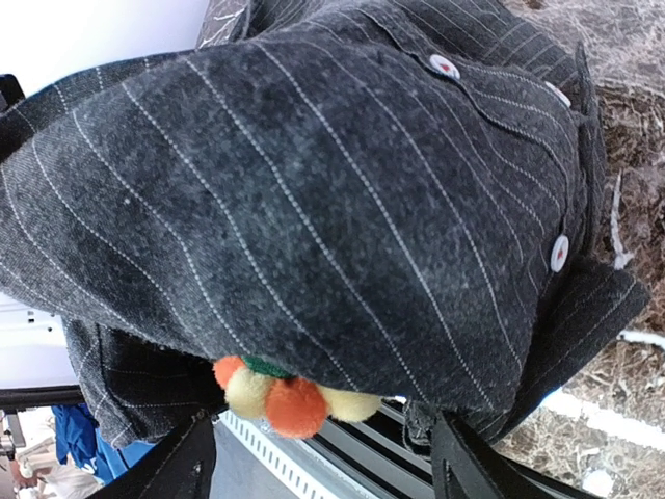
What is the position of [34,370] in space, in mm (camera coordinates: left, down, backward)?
(547, 228, -495)

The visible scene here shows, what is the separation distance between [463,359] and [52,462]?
4.653ft

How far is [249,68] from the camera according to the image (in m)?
0.060

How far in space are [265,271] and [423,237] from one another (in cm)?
3.0

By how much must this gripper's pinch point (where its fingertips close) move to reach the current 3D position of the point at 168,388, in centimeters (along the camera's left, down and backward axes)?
(5.3, -0.5, -1.3)

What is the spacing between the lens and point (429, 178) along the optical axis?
6.7cm

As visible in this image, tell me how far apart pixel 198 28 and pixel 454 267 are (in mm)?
668

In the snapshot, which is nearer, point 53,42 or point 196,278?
point 196,278

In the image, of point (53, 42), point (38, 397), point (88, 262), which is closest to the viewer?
point (88, 262)

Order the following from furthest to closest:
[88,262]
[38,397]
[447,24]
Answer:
[38,397] > [447,24] > [88,262]

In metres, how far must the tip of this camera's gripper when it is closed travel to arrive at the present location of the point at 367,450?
0.191

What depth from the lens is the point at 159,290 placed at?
6.2 centimetres

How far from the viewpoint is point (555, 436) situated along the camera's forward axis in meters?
0.158

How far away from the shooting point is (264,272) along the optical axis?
0.061m

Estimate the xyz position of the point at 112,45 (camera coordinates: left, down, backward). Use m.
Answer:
(0.357, -0.348, -0.463)

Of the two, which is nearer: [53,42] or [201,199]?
[201,199]

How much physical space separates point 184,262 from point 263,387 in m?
0.036

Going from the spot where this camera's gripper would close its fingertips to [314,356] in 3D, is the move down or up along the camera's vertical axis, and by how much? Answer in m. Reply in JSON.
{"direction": "up", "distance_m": 0.032}

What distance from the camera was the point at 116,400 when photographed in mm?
90

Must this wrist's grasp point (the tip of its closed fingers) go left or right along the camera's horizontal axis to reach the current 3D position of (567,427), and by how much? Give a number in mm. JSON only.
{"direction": "right", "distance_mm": 140}

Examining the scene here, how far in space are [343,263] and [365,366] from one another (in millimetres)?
22

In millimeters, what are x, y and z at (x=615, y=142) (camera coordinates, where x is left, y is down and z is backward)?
(-162, -59, -145)

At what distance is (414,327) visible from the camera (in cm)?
6.9

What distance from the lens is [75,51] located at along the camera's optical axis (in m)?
0.427

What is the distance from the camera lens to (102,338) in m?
0.089

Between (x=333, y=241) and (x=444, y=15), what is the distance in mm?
208

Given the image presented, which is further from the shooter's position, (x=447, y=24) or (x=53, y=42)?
(x=53, y=42)
